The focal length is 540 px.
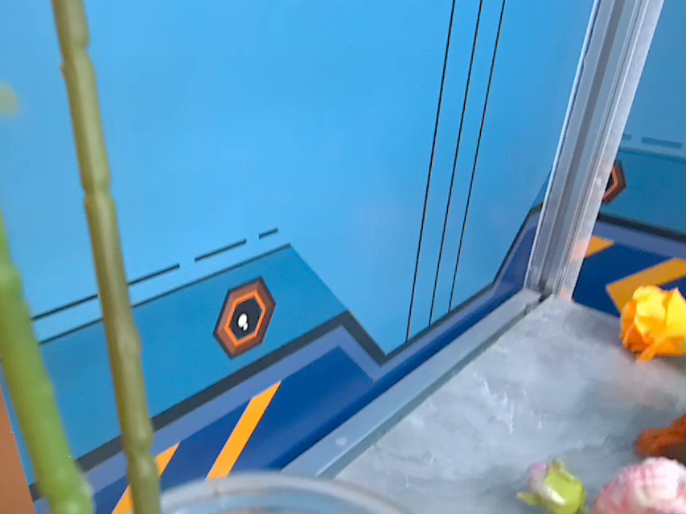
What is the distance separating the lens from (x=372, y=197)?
378 mm

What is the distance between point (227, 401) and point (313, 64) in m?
0.184

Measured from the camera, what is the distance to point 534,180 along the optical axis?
0.600 metres

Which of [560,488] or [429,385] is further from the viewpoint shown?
[429,385]

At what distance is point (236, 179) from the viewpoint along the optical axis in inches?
10.86

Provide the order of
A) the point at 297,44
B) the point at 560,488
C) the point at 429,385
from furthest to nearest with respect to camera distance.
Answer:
the point at 429,385
the point at 560,488
the point at 297,44

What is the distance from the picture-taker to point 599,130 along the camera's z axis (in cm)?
60.9

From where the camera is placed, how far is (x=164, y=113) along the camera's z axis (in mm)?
233

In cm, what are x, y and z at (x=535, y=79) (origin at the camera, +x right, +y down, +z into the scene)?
(16.5, -14.3, 52.7)

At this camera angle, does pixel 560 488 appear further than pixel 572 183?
No

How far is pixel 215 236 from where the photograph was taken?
27.4 cm

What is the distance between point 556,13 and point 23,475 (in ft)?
1.709

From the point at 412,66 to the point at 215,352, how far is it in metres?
0.213

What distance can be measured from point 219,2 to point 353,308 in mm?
219

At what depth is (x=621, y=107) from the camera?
603 millimetres

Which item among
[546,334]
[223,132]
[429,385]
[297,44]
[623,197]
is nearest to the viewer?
[223,132]

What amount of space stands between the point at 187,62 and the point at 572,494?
0.984 feet

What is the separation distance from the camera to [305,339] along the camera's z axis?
0.362 metres

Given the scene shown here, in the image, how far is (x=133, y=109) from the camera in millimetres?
221

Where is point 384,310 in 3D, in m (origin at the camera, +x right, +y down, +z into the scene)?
(0.029, 0.042, 0.437)

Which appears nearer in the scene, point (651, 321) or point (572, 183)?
point (651, 321)

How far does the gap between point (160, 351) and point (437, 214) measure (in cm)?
26.6

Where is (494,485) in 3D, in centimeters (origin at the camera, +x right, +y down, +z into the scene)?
(9.8, 14.4, 36.2)
